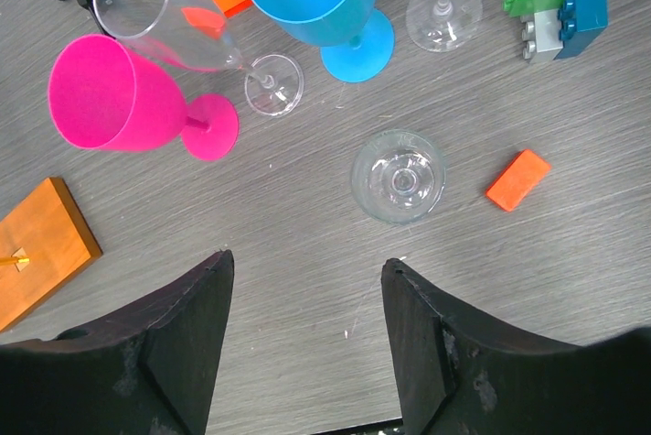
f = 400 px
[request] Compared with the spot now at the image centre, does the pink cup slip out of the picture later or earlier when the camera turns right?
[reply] earlier
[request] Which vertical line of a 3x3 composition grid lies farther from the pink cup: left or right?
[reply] right
